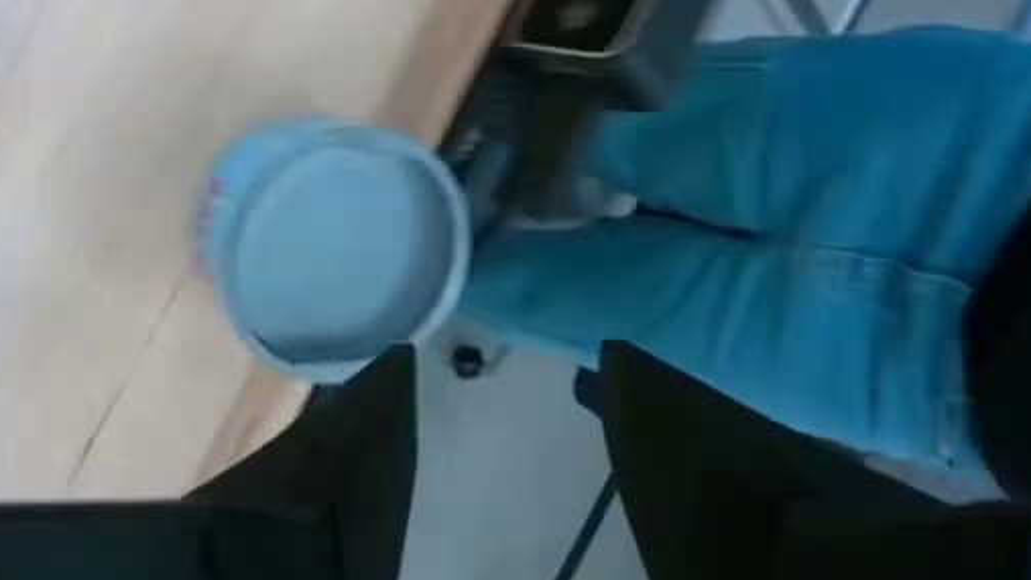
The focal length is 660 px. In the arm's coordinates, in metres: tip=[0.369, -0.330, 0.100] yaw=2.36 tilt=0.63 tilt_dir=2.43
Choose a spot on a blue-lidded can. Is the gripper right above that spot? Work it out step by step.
Blue-lidded can: pixel (334, 251)
Going straight down, the gripper lands at: (330, 268)
Gap right in the picture ≈ 0.001 m
Gap up in the picture ≈ 0.004 m
Picture right, in the arm's axes = (cos(yaw), sin(yaw)) = (cos(2.36), sin(2.36)) = (-0.710, 0.704)
Picture up, in the arm's axes = (-sin(yaw), cos(yaw)) = (-0.704, -0.710)
Move = gap right × picture right + gap up × picture up = 0.001 × (-0.710, 0.704) + 0.004 × (-0.704, -0.710) = (-0.004, -0.002) m
Goal = tip + move = (0.369, -0.330) + (-0.004, -0.002) = (0.365, -0.332) m
Length of the move = √((-0.004)² + (-0.002)²) = 0.004 m
Lined up (within 0.02 m)? 0.004 < 0.02, so yes
